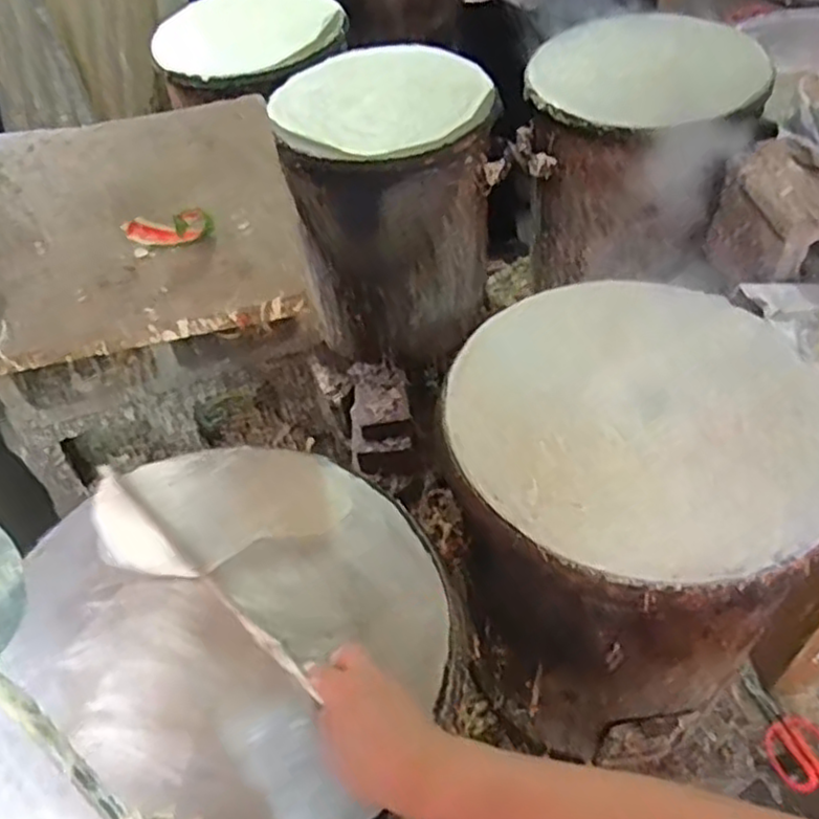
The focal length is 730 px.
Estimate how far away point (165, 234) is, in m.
0.710
